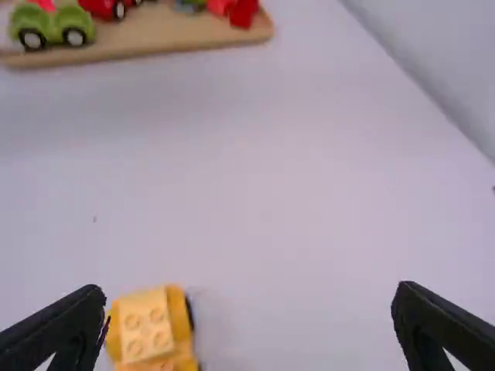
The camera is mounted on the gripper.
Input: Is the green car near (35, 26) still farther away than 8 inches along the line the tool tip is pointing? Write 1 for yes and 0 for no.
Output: 1
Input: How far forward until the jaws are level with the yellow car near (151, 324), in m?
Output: 0.069
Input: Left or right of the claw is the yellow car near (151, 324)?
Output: left
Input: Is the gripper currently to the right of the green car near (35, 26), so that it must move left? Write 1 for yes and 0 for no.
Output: 1
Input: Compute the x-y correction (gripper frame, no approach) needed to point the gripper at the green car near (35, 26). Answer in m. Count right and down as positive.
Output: (-0.264, -0.091)
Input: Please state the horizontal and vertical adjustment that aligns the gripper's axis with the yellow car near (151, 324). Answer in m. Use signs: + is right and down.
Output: (-0.064, 0.094)
